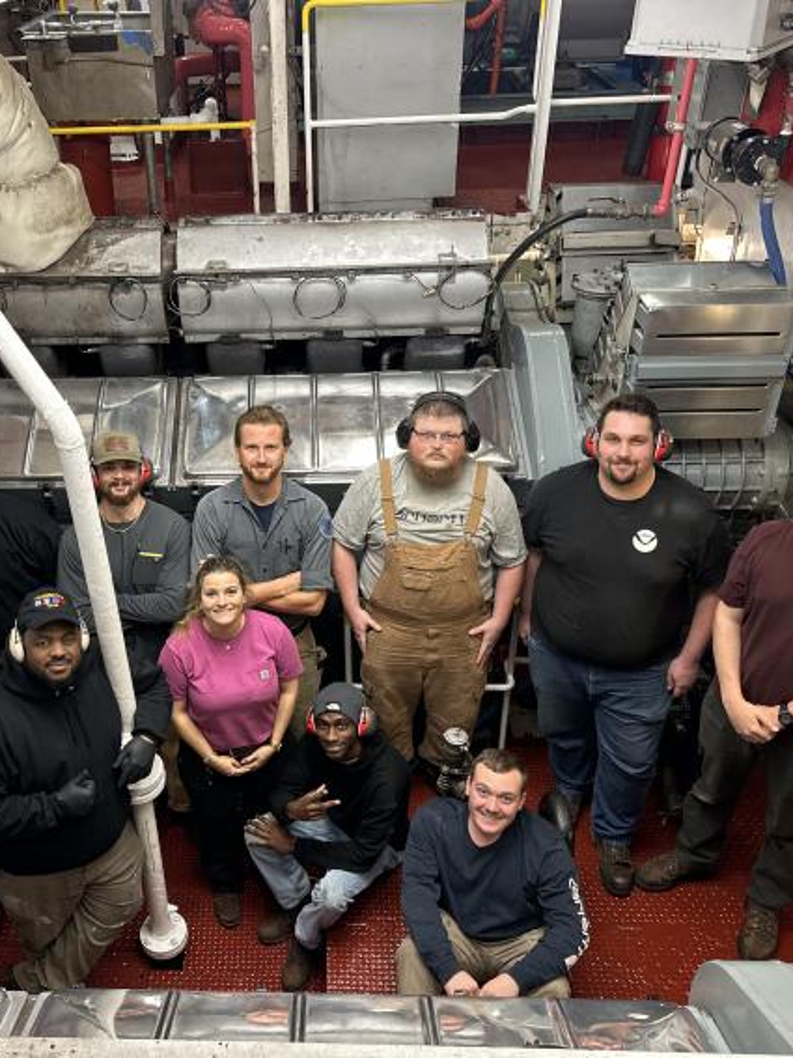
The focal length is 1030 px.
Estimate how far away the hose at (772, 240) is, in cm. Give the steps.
Opposite edges: (763, 195), (779, 284)
True size ≈ 36.9 cm
Apparent size = √((779 − 763)² + (284 − 195)²) = 90 px
Depth = focal length × true size ÷ apparent size = 1030 × 36.9 ÷ 90 = 422.3 cm
